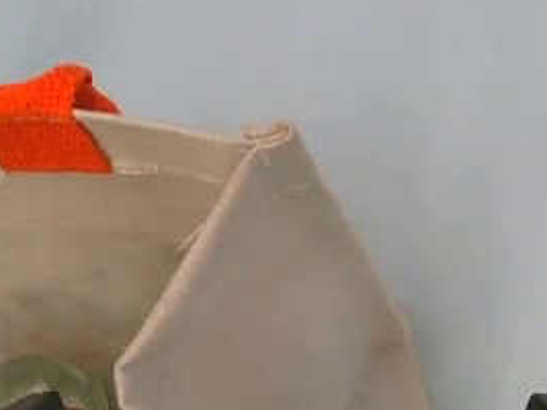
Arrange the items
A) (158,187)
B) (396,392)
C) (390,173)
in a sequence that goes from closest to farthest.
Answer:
(158,187) < (396,392) < (390,173)

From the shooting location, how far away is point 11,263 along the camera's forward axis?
0.32 metres

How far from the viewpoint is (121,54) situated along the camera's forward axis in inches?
21.89

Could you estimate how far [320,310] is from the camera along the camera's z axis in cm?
28.5

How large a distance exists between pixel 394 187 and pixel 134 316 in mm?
170

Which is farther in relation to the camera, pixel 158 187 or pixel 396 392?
pixel 396 392

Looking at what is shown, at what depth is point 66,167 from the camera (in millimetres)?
239

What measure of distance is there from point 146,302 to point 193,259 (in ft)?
0.57

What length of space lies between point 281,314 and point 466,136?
246 mm

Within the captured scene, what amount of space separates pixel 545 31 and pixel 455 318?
17.9 centimetres

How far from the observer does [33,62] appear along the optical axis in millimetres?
576

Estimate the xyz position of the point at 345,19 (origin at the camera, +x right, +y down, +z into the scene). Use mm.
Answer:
(45, -113, 516)

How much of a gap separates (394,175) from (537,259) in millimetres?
94

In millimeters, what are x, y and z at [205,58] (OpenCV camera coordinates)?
(-43, -92, 534)

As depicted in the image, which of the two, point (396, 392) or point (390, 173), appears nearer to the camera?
point (396, 392)

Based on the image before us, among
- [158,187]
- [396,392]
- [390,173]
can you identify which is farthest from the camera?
[390,173]

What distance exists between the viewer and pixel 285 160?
201 millimetres

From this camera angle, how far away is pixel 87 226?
0.28 metres

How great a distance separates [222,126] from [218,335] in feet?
1.02

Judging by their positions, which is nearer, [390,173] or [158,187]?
[158,187]

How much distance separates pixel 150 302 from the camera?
35.8 centimetres

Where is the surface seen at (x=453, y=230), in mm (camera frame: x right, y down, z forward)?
(98, 14, 434)

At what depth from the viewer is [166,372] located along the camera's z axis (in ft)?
0.63
